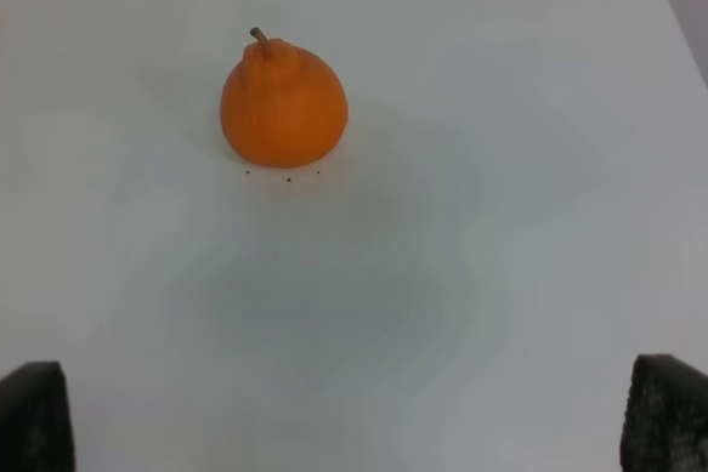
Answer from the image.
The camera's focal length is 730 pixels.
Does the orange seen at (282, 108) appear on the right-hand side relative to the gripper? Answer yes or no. No
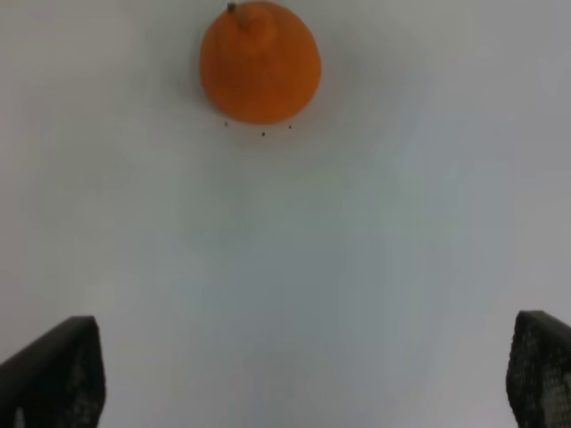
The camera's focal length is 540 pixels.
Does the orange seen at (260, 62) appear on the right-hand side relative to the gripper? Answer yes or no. No
